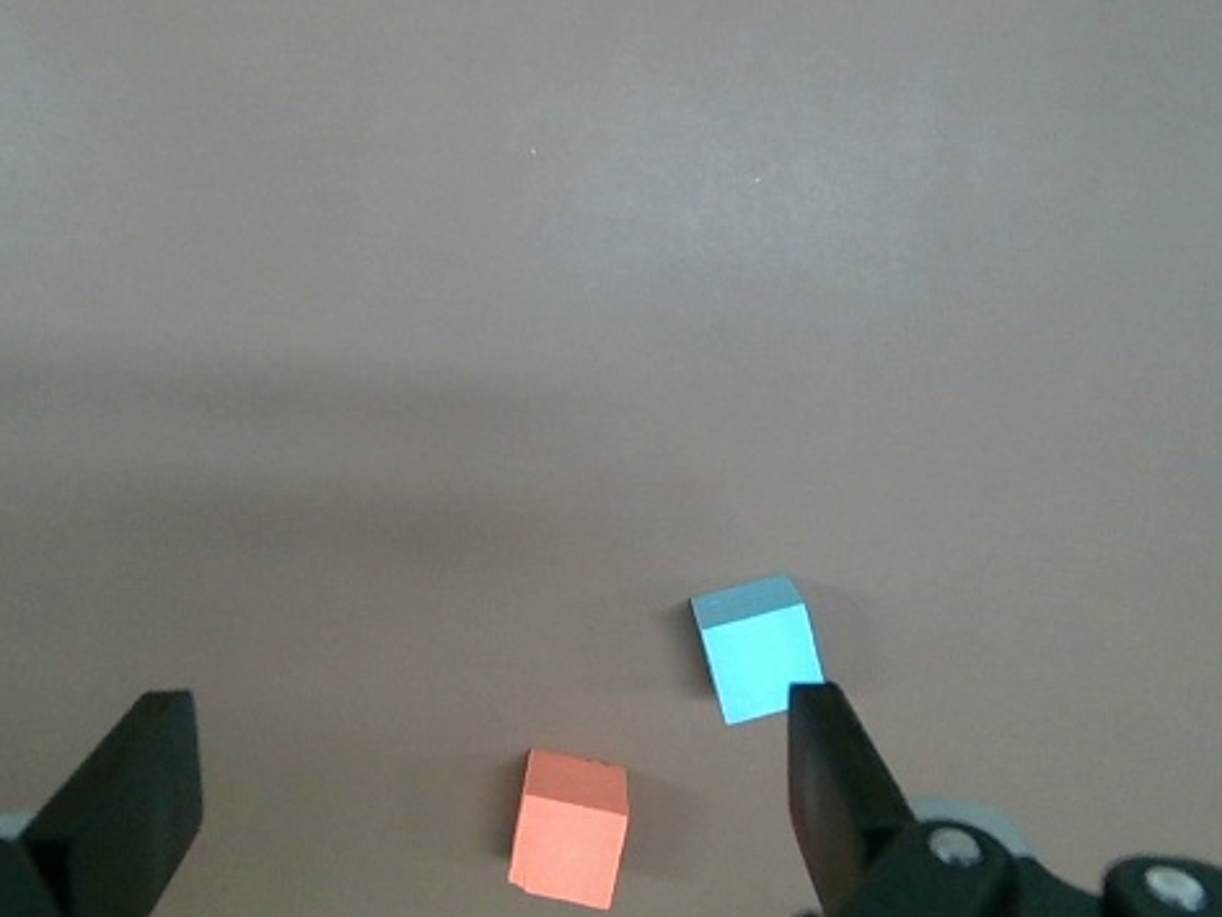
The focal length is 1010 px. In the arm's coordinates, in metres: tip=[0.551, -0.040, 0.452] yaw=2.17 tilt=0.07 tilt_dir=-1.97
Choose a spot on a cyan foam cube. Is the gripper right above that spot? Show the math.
Cyan foam cube: at (754, 625)
Where the gripper would land: (565, 386)
Offset right in the picture ≈ 0.108 m
Offset up in the picture ≈ -0.132 m
Picture right, in the arm's axes = (cos(yaw), sin(yaw)) = (cos(2.17), sin(2.17)) = (-0.564, 0.826)
Picture up, in the arm's axes = (-sin(yaw), cos(yaw)) = (-0.826, -0.564)
Move = offset right * picture right + offset up * picture up = 0.108 * (-0.564, 0.826) + (-0.132) * (-0.826, -0.564) = (0.048, 0.164) m
Goal = tip + move = (0.551, -0.040) + (0.048, 0.164) = (0.599, 0.124) m
Length of the move = sqrt(0.048^2 + 0.164^2) = 0.171 m
Lined up (within 0.02 m)? 0.171 >= 0.02, so no
